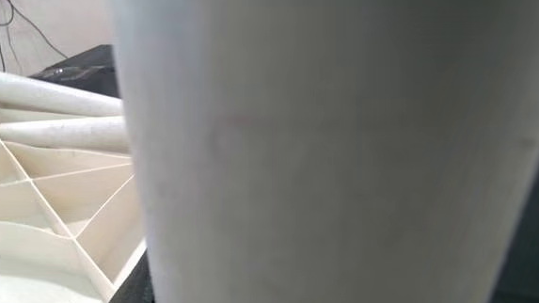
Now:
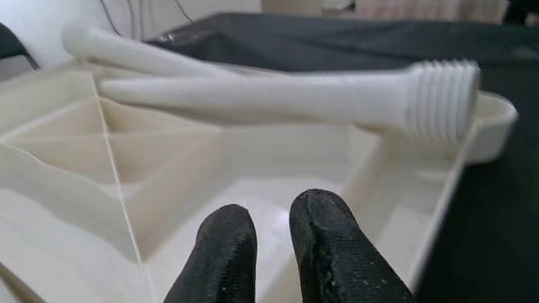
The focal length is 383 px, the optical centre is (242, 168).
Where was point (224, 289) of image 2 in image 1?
on the gripper
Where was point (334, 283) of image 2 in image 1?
on the gripper
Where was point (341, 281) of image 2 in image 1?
on the gripper
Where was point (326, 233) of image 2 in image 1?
on the gripper
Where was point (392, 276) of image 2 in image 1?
on the gripper
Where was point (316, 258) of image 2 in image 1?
on the gripper
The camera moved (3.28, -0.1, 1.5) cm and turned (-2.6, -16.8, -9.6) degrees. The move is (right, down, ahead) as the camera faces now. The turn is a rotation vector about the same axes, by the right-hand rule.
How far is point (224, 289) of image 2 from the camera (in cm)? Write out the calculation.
Match in image 1: it moves with the camera, so can't triangulate
Estimated depth ≈ 6.5 cm
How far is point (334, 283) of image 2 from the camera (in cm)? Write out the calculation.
Match in image 1: it moves with the camera, so can't triangulate
Estimated depth ≈ 6.4 cm
